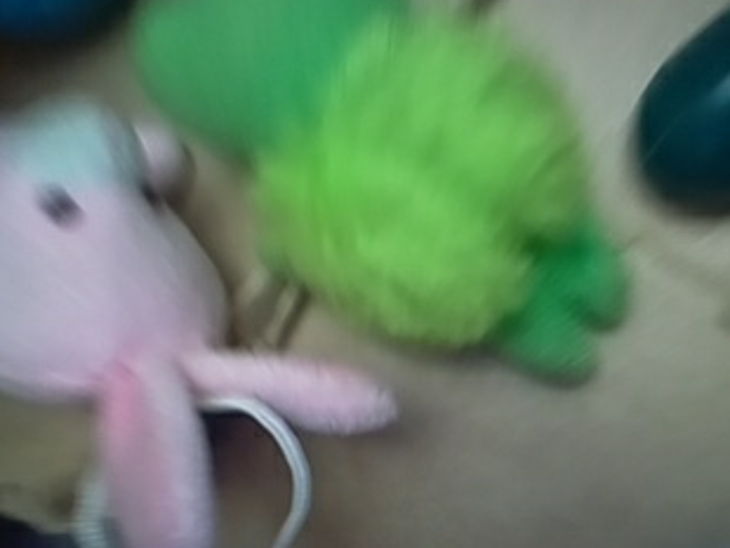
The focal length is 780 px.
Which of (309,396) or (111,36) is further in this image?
(111,36)

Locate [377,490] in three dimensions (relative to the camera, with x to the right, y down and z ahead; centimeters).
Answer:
(0.2, 3.6, 12.8)

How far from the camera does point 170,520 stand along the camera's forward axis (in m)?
0.08

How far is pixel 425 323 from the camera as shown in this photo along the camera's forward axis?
0.324 ft

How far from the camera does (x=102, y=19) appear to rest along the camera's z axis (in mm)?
144

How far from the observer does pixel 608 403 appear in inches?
4.69

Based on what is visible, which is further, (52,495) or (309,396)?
(52,495)

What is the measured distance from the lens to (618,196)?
0.395ft

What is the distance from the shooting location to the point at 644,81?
4.75 inches

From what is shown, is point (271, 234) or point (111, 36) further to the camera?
point (111, 36)

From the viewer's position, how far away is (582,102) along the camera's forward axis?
0.12m

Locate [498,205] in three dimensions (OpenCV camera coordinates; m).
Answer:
(0.016, -0.008, 0.093)

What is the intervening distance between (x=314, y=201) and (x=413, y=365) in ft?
0.13

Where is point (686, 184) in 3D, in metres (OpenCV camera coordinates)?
(0.045, -0.013, 0.109)

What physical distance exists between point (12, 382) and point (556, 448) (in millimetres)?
81

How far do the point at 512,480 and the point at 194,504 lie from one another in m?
0.06

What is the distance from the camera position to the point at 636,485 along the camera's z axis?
0.12 metres

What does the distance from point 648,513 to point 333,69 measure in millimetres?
81

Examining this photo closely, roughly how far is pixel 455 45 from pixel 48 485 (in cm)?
10.4

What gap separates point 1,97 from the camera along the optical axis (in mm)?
148

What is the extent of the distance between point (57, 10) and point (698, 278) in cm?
11.1
